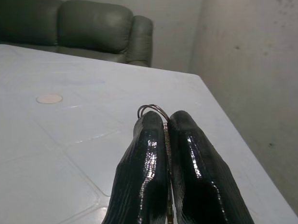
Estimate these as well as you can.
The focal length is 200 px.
the spot at 225,127 to the spot at 202,144 straight line (cm) ... 33.9
how much farther the spot at 230,65 is than the spot at 100,147 (cm) ... 53.6
the spot at 202,144 depth (cm) ... 6.9
